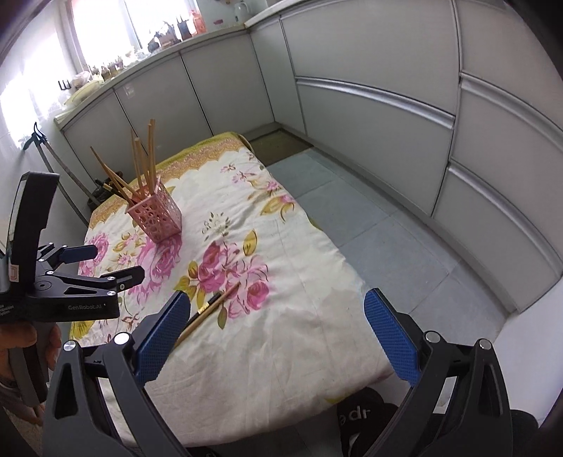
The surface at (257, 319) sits ten inches from the camera.
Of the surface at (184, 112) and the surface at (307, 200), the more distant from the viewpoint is the surface at (184, 112).
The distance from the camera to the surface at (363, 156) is twenty-eight inches.
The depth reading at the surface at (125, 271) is six inches.
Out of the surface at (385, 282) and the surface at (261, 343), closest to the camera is the surface at (261, 343).
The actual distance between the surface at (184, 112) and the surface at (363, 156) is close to thirty-eight inches.
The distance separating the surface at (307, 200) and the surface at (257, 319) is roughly twenty-six inches.
